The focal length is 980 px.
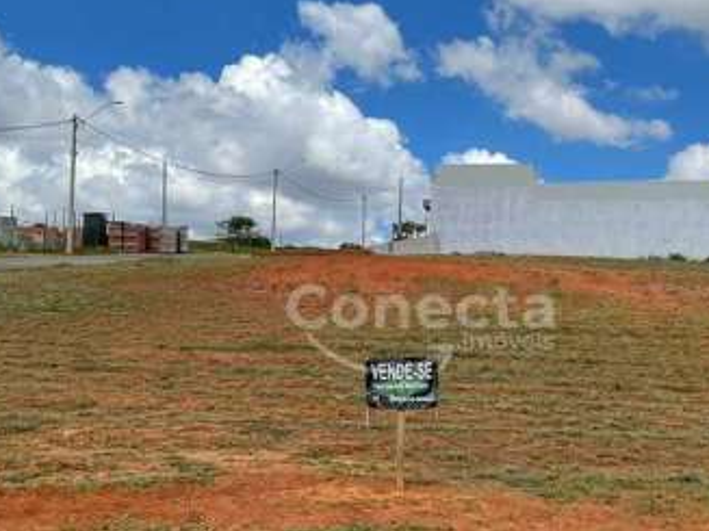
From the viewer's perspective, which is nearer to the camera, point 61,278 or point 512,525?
point 512,525

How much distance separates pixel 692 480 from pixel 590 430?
11.2 ft

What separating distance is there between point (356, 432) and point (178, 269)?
66.0 ft

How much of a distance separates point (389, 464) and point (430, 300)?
1593 cm

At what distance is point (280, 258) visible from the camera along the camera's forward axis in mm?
35189

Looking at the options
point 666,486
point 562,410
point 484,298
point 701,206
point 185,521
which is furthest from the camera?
point 701,206

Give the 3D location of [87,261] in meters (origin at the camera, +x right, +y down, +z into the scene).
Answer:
(-10.81, -0.12, 41.00)

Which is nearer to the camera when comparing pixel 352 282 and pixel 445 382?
pixel 445 382

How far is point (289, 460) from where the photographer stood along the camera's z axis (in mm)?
12093

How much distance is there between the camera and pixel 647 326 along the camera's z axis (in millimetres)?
24705

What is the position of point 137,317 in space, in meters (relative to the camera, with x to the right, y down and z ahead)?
(-5.38, 1.32, 24.92)

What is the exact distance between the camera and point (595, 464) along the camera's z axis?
12283 mm

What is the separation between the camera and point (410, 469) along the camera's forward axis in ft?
38.6

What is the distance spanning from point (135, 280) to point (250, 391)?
1410cm

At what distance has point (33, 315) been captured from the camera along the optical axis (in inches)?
966

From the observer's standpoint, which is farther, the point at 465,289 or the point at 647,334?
the point at 465,289

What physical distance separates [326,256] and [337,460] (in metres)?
21.9

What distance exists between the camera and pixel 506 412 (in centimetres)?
1613

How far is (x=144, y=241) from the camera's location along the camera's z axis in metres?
64.2

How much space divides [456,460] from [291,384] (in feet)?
20.9

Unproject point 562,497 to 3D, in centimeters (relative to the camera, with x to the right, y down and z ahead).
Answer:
(220, 246, 1015)

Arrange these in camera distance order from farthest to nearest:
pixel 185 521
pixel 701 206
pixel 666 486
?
pixel 701 206, pixel 666 486, pixel 185 521

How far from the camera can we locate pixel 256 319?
25.2 metres
